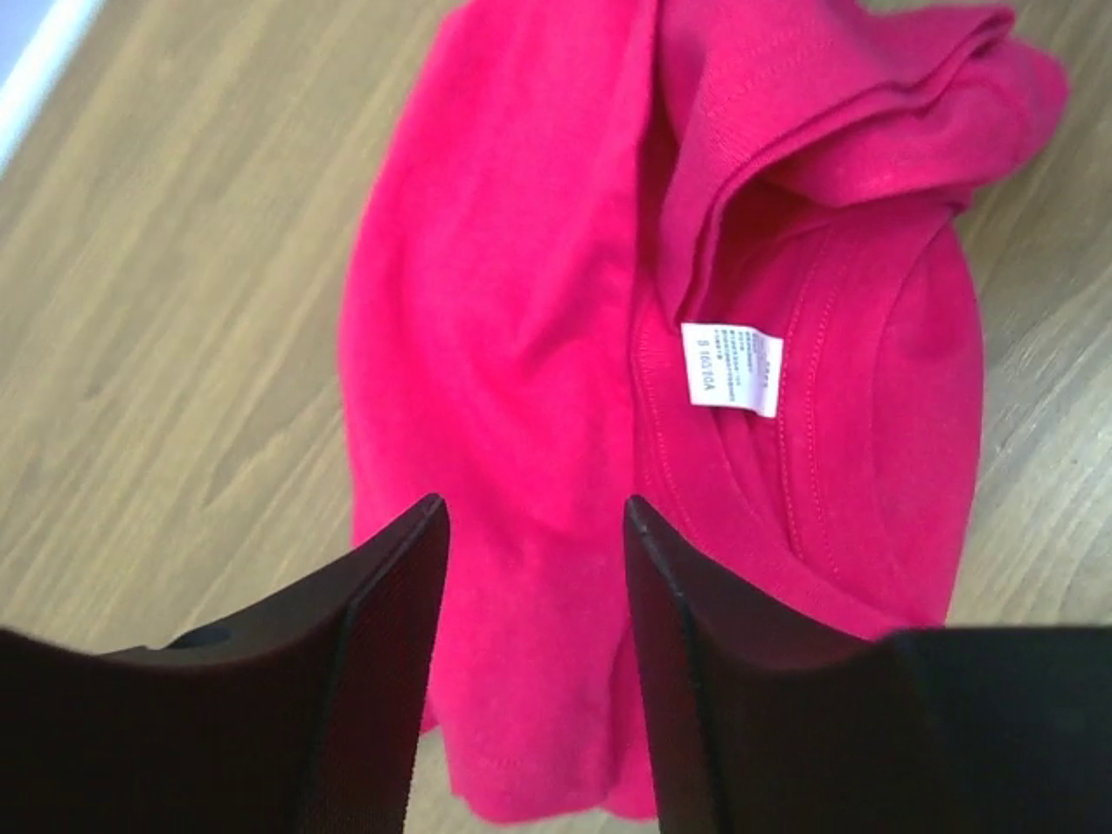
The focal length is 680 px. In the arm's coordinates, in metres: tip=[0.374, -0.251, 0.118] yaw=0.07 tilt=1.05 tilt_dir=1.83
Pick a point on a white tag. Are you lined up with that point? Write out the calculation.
White tag: pixel (735, 360)
Where the gripper would land if it went straight down: (603, 514)
Error right in the picture ≈ 0.041 m
Error up in the picture ≈ 0.043 m
Picture right, in the arm's axes = (cos(yaw), sin(yaw)) = (cos(0.07), sin(0.07)) = (0.998, 0.070)
Picture up, in the arm's axes = (-sin(yaw), cos(yaw)) = (-0.070, 0.998)
Move = error right · picture right + error up · picture up = 0.041 · (0.998, 0.070) + 0.043 · (-0.070, 0.998) = (0.038, 0.046) m
New position = tip + move = (0.374, -0.251) + (0.038, 0.046) = (0.412, -0.205) m
Length of the move = √(0.038² + 0.046²) = 0.060 m
Lined up (within 0.02 m)? 0.060 ≥ 0.02, so no
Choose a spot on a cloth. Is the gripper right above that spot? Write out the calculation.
Cloth: pixel (615, 172)
Where the gripper would land if it went straight down: (603, 514)
Error right in the picture ≈ 0.011 m
Error up in the picture ≈ 0.096 m
Picture right, in the arm's axes = (cos(yaw), sin(yaw)) = (cos(0.07), sin(0.07)) = (0.998, 0.070)
Picture up, in the arm's axes = (-sin(yaw), cos(yaw)) = (-0.070, 0.998)
Move = error right · picture right + error up · picture up = 0.011 · (0.998, 0.070) + 0.096 · (-0.070, 0.998) = (0.004, 0.097) m
New position = tip + move = (0.374, -0.251) + (0.004, 0.097) = (0.378, -0.154) m
Length of the move = √(0.004² + 0.097²) = 0.097 m
Lined up (within 0.02 m)? 0.097 ≥ 0.02, so no
